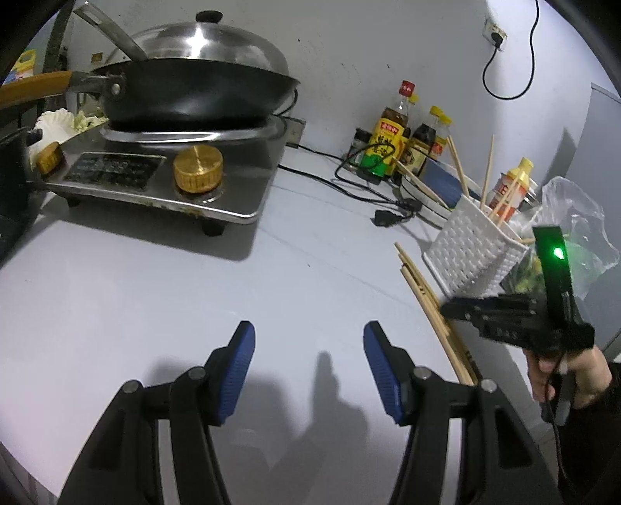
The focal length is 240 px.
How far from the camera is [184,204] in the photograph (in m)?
0.159

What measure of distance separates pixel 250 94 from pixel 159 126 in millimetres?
107

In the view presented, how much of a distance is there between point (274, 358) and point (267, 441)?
6.1cm

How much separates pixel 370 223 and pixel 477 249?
169mm

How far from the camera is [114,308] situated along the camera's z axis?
0.141m

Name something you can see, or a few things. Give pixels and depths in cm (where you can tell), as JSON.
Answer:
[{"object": "black cable", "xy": [533, 60]}, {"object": "socket", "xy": [495, 30]}, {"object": "steel induction cooker", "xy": [167, 182], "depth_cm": 16.4}, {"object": "white countertop", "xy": [193, 291], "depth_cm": 18.0}, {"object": "pale wall", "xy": [349, 58]}]

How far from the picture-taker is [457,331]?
0.751 ft

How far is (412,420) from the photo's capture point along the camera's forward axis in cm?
6.1

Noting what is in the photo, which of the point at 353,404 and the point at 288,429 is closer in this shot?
the point at 288,429

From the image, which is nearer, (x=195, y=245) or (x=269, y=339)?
(x=269, y=339)

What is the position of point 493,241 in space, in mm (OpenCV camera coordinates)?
(213, -27, 210)

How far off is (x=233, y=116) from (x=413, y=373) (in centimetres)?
28.7

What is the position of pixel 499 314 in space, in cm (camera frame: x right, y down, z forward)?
(18.0, 4.7, 16.6)

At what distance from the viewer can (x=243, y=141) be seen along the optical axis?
0.245m

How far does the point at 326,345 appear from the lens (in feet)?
0.594

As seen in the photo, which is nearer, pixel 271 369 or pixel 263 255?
pixel 271 369

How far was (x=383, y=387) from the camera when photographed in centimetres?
8.0

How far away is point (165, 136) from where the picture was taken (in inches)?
7.62
